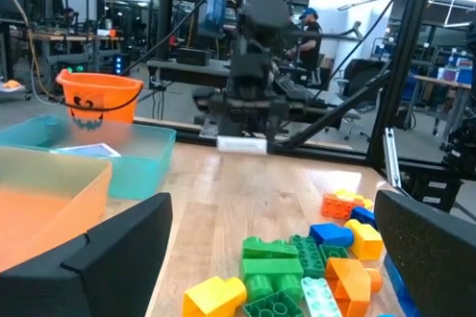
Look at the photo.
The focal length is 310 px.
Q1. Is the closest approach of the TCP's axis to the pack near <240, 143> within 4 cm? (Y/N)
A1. N.

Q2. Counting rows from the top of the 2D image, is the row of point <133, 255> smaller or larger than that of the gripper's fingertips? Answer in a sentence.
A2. The row number is larger for point <133, 255>.

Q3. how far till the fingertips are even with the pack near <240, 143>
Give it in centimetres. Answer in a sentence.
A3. To be level with the pack near <240, 143>, the gripper must still advance 34.1 cm.

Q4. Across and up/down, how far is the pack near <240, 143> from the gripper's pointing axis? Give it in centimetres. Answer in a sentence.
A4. In the tool frame, pointing the fingers straight at the pack near <240, 143> calls for a shift of 1.5 cm to the left and 9.7 cm down.

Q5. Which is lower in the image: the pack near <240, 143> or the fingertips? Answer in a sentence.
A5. The fingertips are lower in the image.

